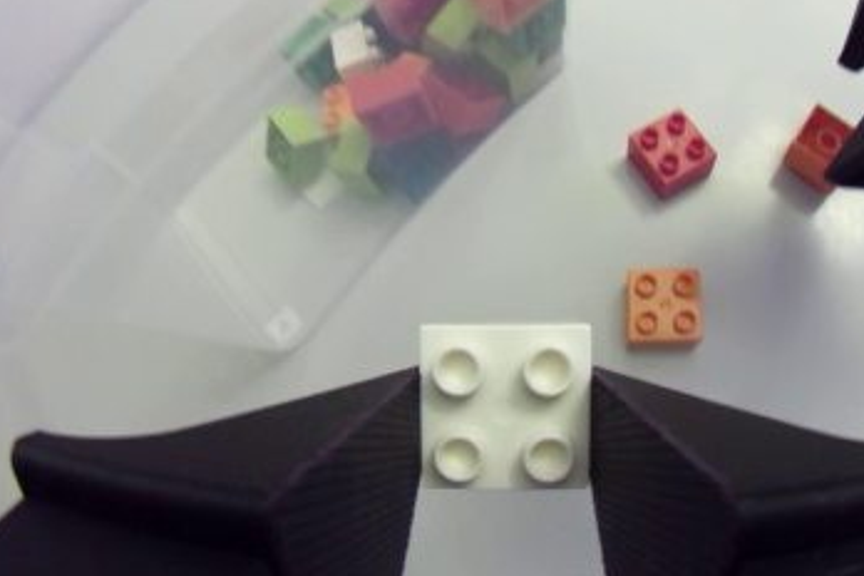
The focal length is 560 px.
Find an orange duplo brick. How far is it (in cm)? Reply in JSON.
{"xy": [661, 286], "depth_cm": 23.0}
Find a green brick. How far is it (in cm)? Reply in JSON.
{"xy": [296, 137], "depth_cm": 17.1}
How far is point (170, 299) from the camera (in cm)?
16.7
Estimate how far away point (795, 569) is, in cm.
3.5
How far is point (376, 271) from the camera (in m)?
0.274
